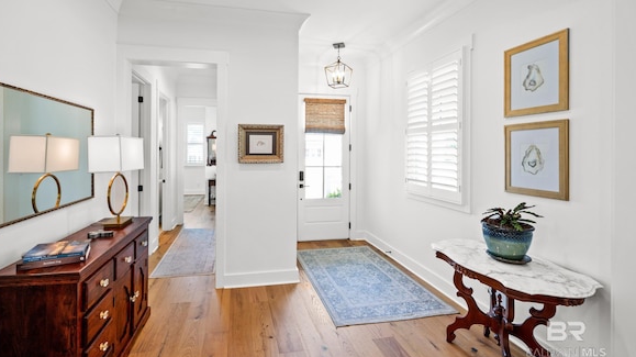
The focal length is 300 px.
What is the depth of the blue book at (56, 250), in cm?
149.2
